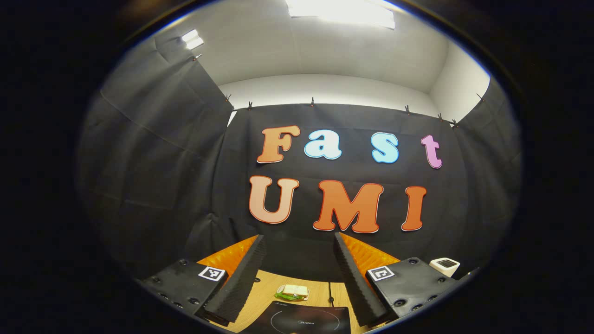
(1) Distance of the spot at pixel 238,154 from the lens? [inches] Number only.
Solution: 35.6
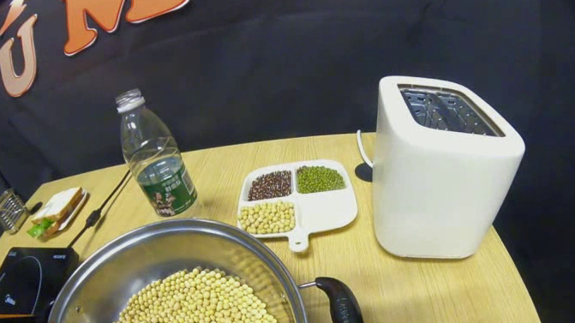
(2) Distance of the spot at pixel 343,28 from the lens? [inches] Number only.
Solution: 19.2
